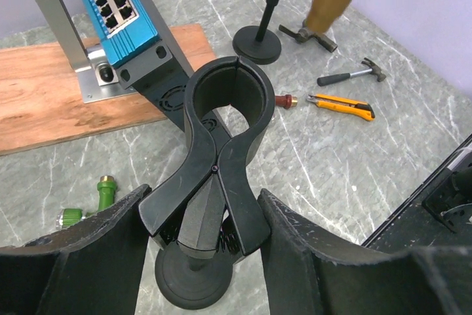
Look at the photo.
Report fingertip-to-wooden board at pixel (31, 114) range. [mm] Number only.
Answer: 449
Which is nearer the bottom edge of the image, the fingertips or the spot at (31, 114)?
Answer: the fingertips
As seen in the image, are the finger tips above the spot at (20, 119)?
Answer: no
